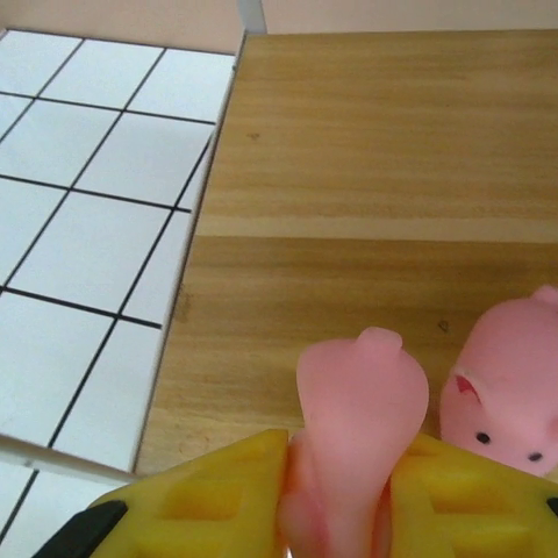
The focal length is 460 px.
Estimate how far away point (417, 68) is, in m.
0.197
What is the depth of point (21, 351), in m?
0.320
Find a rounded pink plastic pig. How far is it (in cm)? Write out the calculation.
Position in the image: (515, 388)
Edge pixels: (483, 314), (547, 472)
Apparent size = √((547 − 483)² + (472 − 314)²) = 170 px
True size ≈ 3.9 cm
Depth = focal length × true size ÷ apparent size = 460 × 3.9 ÷ 170 = 10.6 cm
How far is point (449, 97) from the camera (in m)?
0.187
